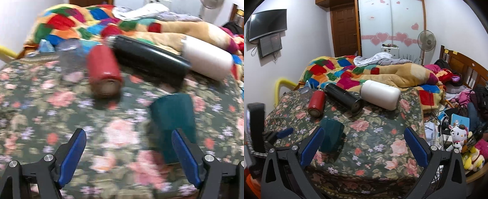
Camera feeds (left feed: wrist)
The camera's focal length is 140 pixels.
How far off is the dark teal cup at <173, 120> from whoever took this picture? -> 166 mm
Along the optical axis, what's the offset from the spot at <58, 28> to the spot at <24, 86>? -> -260 mm
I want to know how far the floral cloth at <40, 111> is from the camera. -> 240 mm
